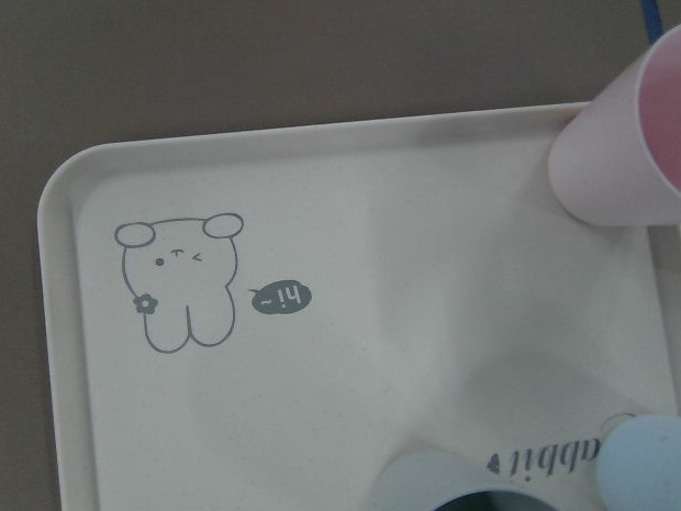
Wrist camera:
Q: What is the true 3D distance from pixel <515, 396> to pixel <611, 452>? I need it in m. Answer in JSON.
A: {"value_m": 0.050}
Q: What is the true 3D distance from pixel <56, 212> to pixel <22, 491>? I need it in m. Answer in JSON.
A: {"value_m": 0.127}
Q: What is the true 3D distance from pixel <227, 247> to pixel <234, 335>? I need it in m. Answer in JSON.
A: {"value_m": 0.042}
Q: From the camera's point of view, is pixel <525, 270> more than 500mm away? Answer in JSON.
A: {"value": false}
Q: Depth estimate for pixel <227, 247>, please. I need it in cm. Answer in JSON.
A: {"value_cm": 24.7}
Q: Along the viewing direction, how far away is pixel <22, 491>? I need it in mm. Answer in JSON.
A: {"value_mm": 228}
